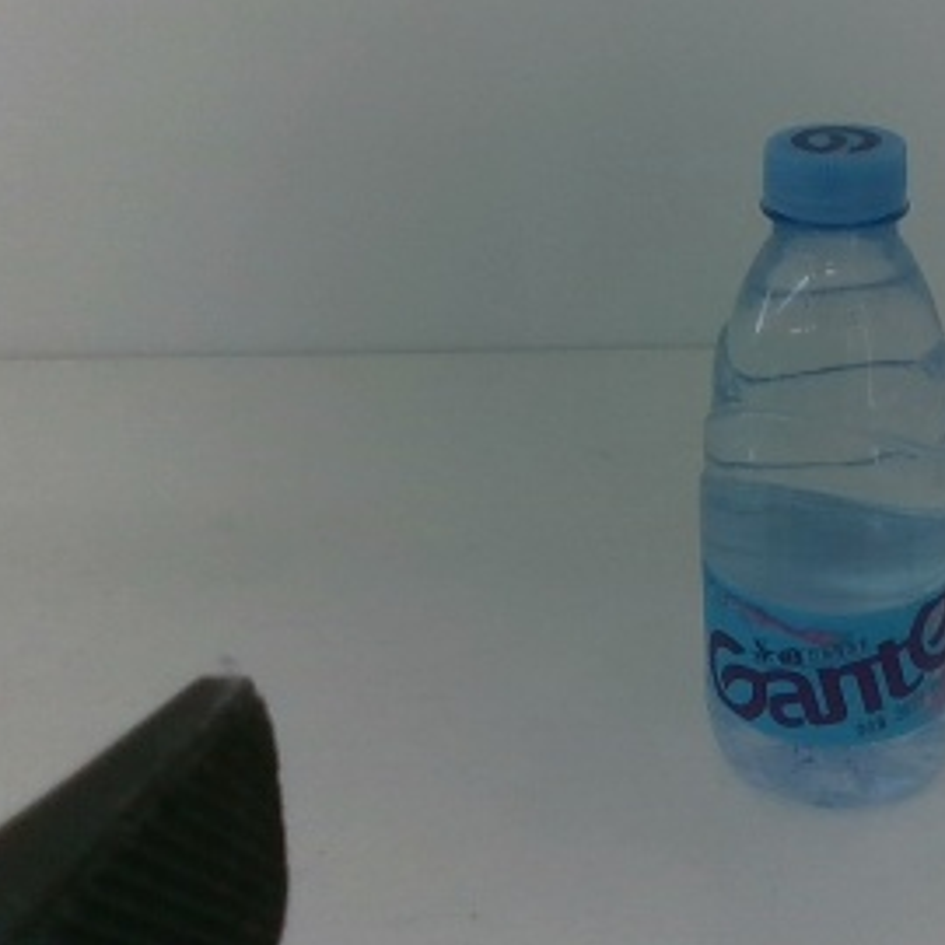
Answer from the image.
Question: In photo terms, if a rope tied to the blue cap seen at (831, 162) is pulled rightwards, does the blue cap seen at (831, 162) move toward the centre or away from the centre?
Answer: Away from the centre.

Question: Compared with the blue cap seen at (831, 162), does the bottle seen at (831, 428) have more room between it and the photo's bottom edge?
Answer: No.

